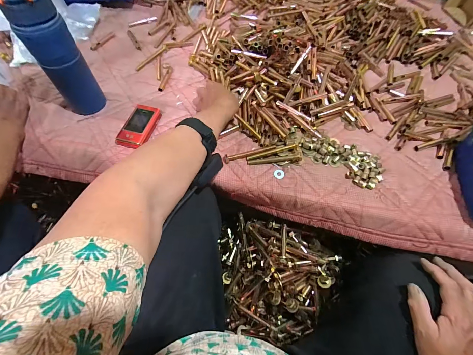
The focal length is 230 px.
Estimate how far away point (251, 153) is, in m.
0.47
